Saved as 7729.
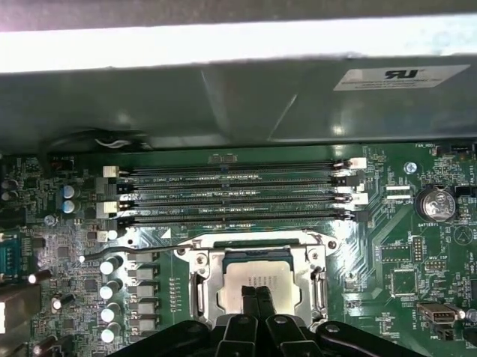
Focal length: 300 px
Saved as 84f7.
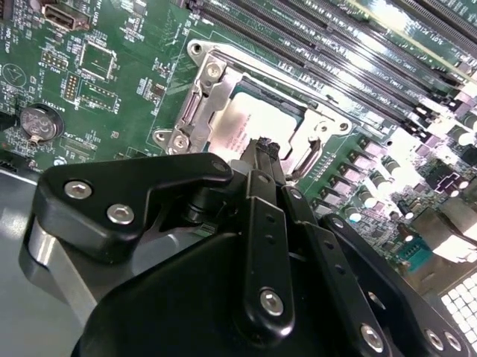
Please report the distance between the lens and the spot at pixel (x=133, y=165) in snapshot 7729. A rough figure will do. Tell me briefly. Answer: About 19 cm from the camera.
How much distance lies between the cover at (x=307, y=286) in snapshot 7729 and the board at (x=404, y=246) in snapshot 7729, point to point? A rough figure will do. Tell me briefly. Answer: roughly 7 cm
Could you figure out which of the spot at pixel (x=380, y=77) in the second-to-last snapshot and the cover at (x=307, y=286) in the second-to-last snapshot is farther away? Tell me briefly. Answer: The cover at (x=307, y=286) in the second-to-last snapshot is further.
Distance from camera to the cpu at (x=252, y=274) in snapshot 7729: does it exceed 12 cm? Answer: Yes
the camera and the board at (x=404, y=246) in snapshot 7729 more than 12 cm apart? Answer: Yes
